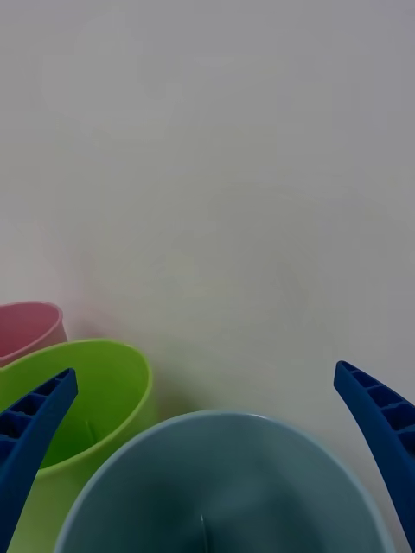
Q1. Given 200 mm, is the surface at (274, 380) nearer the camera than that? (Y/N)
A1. N

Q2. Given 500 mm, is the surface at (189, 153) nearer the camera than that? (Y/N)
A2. Y

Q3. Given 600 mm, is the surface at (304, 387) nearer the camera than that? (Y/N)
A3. Y

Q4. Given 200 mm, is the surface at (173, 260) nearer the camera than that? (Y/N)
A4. N

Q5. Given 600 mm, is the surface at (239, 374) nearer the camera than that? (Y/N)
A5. Y

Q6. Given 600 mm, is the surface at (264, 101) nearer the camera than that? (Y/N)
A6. Y

